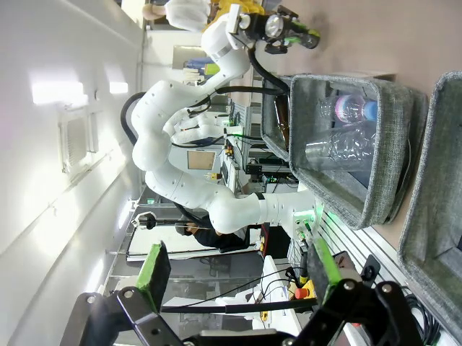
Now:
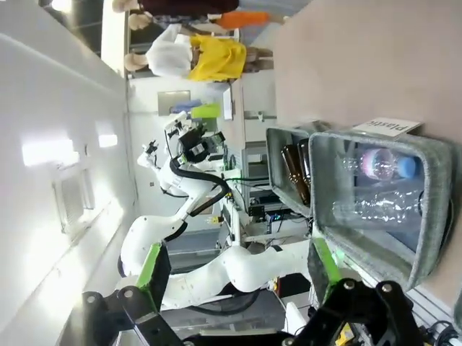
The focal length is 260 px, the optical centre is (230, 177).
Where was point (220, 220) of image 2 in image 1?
[218, 177]
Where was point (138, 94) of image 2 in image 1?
[154, 45]
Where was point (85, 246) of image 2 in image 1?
[84, 187]
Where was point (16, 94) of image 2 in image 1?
[33, 35]
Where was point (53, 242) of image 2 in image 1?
[52, 180]
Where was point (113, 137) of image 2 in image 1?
[124, 85]
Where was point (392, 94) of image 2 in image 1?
[372, 49]
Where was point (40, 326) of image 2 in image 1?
[30, 261]
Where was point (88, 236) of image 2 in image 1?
[88, 179]
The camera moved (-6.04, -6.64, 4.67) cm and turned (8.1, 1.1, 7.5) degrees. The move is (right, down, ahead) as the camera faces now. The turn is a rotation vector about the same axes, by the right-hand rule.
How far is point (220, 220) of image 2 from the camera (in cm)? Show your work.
Match in image 1: (218, 177)
Lens distortion: small
Without the rotation = (218, 177) rotated by (-8.1, -1.1, -7.5) degrees = (215, 216)
Parallax in x = 215 - 220 = -5 px, too small to triangulate
Depth: about 344.2 cm
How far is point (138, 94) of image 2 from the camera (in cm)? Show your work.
Match in image 1: (154, 45)
Lens distortion: too large to triangulate
Depth: about 542.9 cm
